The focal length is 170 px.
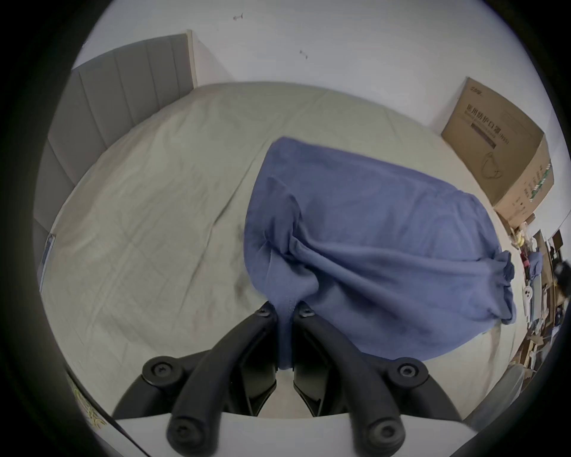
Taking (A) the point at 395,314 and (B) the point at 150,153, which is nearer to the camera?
(A) the point at 395,314

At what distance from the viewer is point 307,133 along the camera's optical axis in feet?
1.017

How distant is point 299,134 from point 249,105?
22.7 cm

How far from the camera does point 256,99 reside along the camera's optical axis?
43.1 centimetres

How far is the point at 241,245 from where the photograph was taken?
173 mm

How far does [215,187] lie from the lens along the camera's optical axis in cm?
21.3

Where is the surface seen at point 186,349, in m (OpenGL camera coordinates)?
(-0.092, -0.111, -0.112)

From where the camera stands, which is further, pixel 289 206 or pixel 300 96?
pixel 300 96

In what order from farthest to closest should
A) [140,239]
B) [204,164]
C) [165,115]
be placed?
[165,115] > [204,164] > [140,239]

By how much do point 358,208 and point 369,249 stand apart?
6.0 centimetres

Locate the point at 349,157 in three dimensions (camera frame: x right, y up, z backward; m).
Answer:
(0.113, 0.127, -0.270)

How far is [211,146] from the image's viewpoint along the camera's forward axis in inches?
10.48

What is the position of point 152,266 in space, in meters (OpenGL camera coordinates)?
(-0.151, -0.042, -0.148)

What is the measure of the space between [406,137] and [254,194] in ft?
1.790

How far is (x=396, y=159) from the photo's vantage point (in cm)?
30.5

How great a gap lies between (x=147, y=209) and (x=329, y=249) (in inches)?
9.78

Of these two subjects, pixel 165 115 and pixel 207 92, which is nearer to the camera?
pixel 165 115

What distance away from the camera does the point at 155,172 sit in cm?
22.6

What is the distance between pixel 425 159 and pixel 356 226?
398 mm

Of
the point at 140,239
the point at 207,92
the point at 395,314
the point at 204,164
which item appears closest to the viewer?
the point at 395,314

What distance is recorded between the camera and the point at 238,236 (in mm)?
177

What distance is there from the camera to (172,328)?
0.119 metres

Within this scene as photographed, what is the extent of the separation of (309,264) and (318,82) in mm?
924
